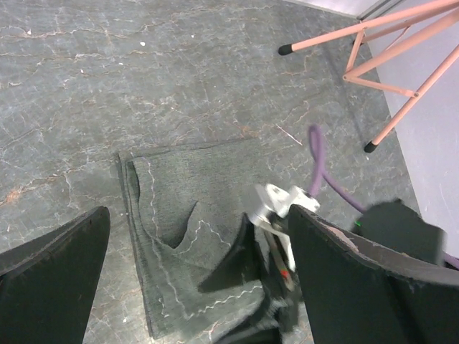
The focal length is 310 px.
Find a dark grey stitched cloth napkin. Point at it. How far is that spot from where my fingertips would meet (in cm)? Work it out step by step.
Where the fingertips would meet: pixel (197, 211), depth ≈ 14.9 cm
Dark grey stitched cloth napkin: pixel (184, 183), depth ≈ 46.3 cm
Ahead = object depth - fingertip depth = 46.3 - 14.9 = 31.4 cm
Right of the fingertips ≈ -2.3 cm
Down from the fingertips ≈ -0.4 cm
Straight-line distance = sqrt(ahead^2 + right^2 + down^2) = sqrt(31.4^2 + (-2.3)^2 + (-0.4)^2) = 31.5 cm
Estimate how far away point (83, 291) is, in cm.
11.5
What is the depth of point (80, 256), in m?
0.113
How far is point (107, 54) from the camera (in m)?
0.453
